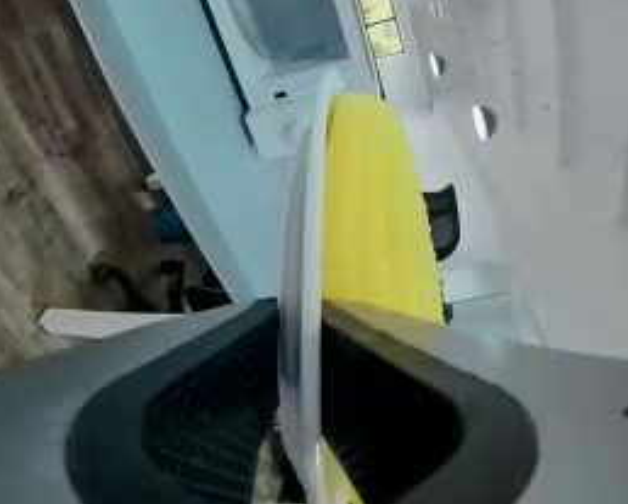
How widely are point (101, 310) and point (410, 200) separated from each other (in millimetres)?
1287

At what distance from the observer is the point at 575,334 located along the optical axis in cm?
444.6

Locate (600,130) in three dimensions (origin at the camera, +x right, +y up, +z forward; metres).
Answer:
(3.522, 1.224, 3.735)

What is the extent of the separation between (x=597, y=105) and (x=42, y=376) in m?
5.17

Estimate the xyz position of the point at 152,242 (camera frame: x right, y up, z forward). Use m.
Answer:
(-0.644, 0.016, 1.427)

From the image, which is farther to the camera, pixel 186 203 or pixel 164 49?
pixel 186 203

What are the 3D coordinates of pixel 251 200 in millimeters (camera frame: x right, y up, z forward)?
(-110, 88, 646)

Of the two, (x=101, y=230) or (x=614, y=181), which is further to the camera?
(x=614, y=181)

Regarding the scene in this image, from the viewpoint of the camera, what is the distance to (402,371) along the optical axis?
8.2 centimetres

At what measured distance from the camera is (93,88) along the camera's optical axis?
111.3cm

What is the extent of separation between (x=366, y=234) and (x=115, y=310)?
132.4 centimetres

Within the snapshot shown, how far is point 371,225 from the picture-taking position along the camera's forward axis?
122 millimetres

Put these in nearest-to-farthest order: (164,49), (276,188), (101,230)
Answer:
1. (164,49)
2. (276,188)
3. (101,230)

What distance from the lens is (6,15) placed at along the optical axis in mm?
727

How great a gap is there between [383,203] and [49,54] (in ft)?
4.34

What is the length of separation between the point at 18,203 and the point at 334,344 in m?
1.13

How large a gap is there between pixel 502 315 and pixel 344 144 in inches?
247.10

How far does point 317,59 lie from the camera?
57.8 centimetres

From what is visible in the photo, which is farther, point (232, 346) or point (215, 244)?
point (215, 244)

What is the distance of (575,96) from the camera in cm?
388.2

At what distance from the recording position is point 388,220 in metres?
0.12

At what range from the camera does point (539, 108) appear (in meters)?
4.75

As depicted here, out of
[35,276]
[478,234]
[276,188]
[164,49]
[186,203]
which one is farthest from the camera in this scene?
[478,234]
